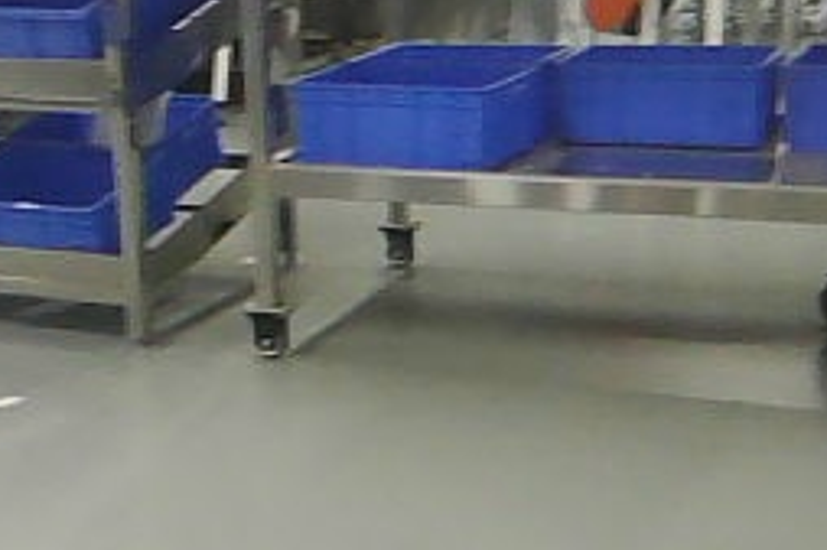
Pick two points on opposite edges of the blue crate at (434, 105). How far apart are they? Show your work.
Physical size ≈ 49.8 cm
Edge pixels: (297, 105), (555, 105)
Size in pixels = 555 - 297 = 258 px
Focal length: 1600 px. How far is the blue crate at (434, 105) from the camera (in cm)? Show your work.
Depth = focal length * physical size / size in pixels = 1600 * 49.8 / 258 = 308.8 cm
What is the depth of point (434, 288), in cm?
338.1
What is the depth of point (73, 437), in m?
2.677
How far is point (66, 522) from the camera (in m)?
2.354
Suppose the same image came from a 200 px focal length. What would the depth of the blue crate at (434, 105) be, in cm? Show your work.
Depth = focal length * physical size / size in pixels = 200 * 49.8 / 258 = 38.6 cm
